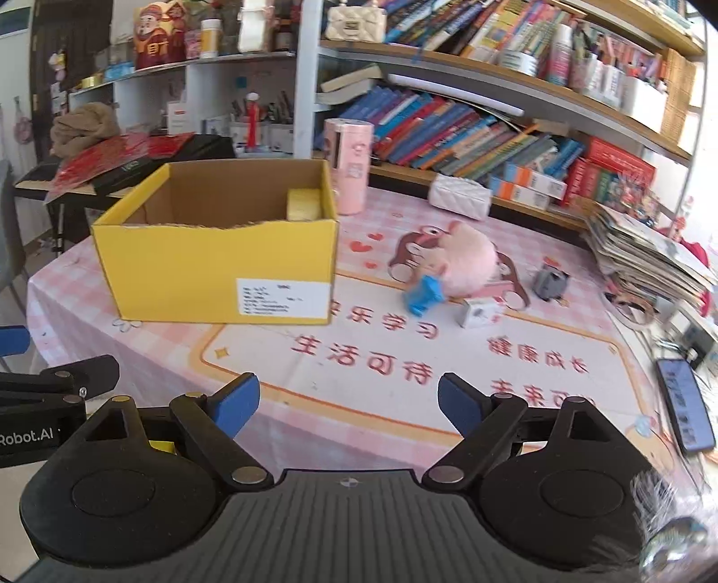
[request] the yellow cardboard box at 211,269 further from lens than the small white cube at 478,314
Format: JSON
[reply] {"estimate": false}
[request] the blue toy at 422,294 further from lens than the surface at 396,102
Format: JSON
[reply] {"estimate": false}
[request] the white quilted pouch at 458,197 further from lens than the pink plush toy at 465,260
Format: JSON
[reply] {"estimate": true}
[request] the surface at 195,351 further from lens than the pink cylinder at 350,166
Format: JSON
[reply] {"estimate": false}
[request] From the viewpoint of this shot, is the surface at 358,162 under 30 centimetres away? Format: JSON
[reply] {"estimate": false}
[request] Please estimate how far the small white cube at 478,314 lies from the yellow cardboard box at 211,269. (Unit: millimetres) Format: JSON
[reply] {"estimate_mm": 280}
